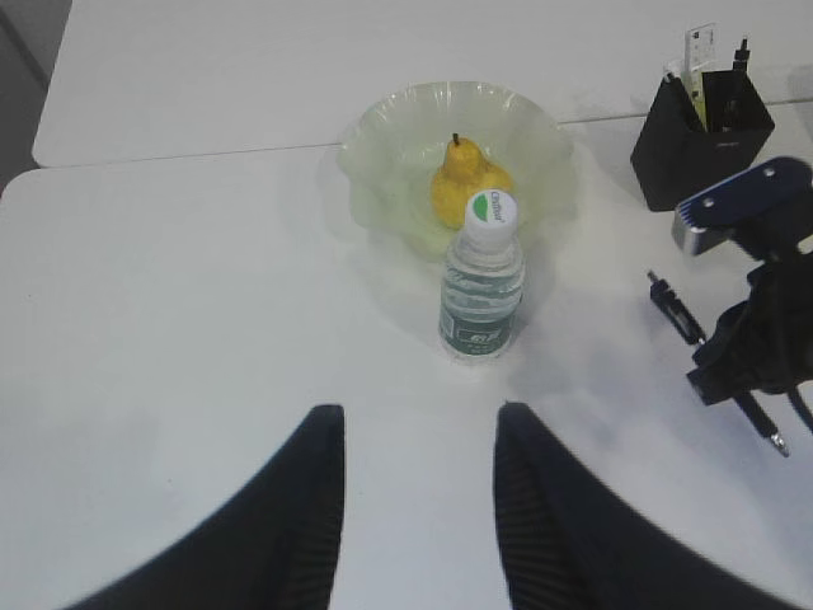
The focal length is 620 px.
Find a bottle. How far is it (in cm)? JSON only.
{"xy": [480, 291], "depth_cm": 41.9}
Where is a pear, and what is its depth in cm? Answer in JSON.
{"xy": [466, 172], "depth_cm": 53.3}
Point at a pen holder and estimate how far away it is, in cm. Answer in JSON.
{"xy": [678, 158], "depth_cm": 53.9}
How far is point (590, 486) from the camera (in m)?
0.09
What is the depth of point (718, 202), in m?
0.34
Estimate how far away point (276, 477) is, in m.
0.09
